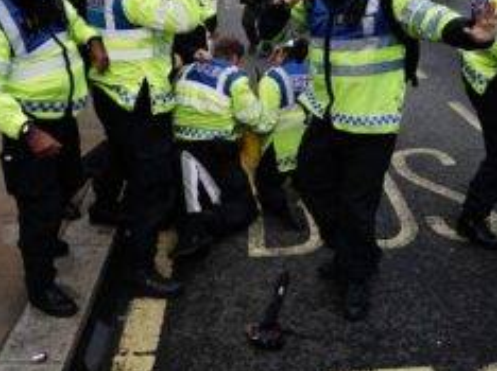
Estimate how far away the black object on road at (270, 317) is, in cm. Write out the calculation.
Endpoints: (281, 271), (274, 350)
True size: about 37.5 cm
Size in the image = sqrt((281 - 274)^2 + (350 - 271)^2) = 79 px
Focal length: about 720 px
Distance from the camera = focal length * true size / size in the image = 720 * 37.5 / 79 = 341.8 cm
